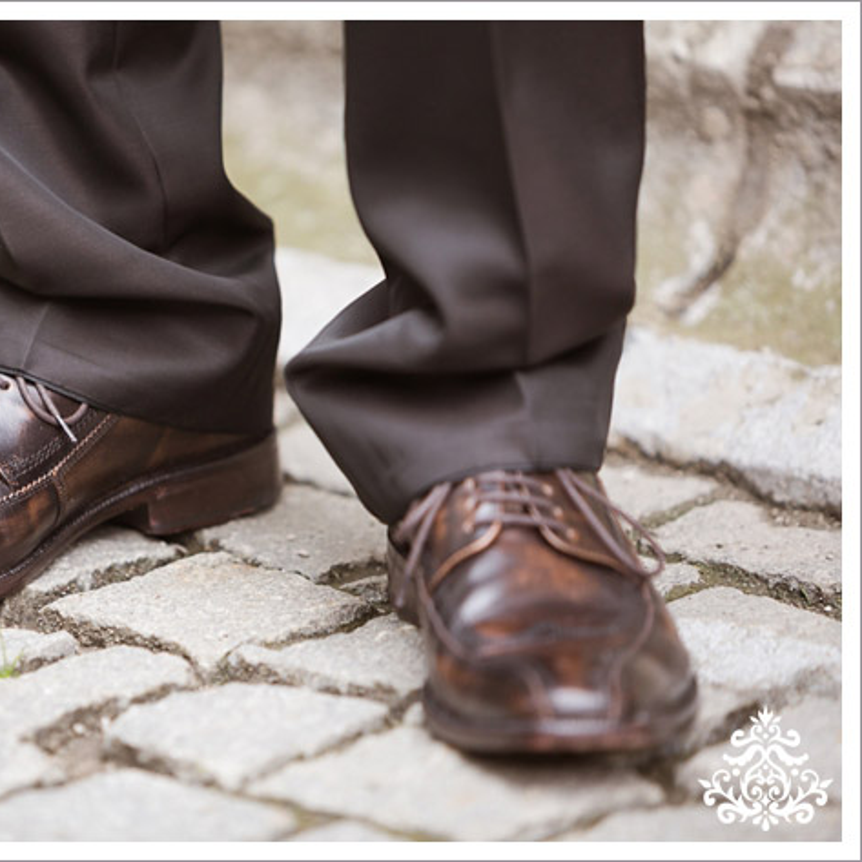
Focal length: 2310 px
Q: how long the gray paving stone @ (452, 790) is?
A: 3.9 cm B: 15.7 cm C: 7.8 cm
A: B
